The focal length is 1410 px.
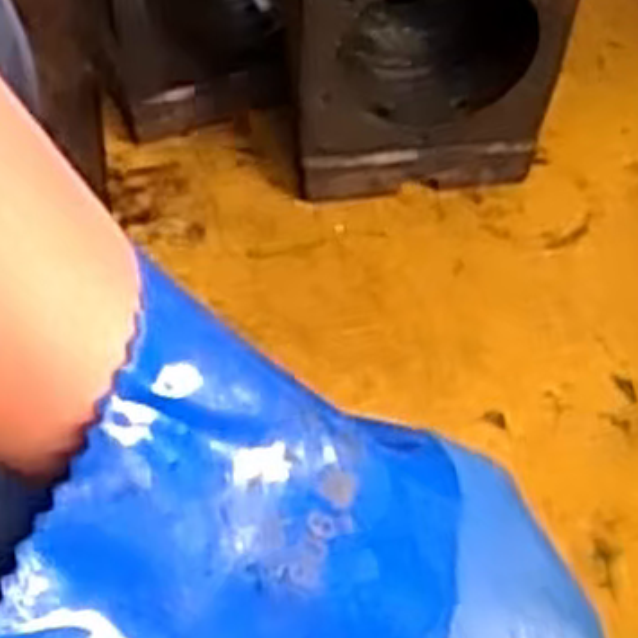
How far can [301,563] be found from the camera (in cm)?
31.9

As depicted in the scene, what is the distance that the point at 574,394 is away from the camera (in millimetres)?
820

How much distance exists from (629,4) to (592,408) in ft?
1.10

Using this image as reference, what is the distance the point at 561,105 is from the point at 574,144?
0.107ft

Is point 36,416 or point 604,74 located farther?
point 604,74

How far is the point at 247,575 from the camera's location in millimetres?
312

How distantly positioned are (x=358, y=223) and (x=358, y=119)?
70mm

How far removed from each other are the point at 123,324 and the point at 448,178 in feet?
2.01

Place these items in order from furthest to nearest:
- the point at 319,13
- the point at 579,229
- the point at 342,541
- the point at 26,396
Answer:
the point at 579,229
the point at 319,13
the point at 342,541
the point at 26,396

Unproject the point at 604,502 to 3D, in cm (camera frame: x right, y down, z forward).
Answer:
(15.9, 10.2, 77.8)

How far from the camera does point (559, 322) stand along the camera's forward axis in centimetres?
84.6

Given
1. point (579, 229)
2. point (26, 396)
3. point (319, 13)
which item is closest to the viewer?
point (26, 396)

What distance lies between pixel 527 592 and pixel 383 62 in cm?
56.8

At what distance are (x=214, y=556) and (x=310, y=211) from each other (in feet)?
1.94

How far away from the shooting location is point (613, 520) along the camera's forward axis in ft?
2.54

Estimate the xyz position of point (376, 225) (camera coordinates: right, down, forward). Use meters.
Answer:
(0.036, -0.058, 0.885)

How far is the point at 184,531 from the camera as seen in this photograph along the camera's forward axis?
302mm

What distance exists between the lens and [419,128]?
858 millimetres

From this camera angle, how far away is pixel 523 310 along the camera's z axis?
85.3 centimetres

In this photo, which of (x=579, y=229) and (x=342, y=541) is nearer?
(x=342, y=541)

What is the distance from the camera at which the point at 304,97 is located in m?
0.82

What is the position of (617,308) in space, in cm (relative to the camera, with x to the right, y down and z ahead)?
(18.2, -0.6, 85.2)

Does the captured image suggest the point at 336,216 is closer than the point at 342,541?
No
